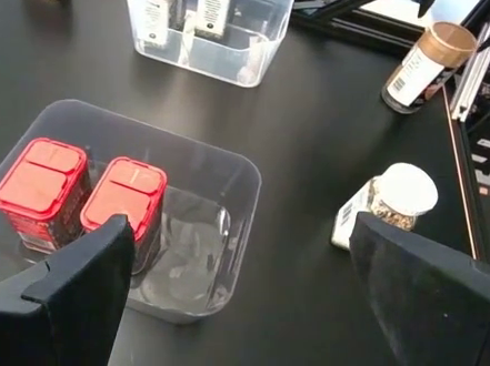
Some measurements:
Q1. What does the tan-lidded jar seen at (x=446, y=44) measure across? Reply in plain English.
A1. Maybe 5.8 cm.

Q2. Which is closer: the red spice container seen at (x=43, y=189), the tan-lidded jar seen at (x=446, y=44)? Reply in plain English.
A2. The red spice container is nearer the lens.

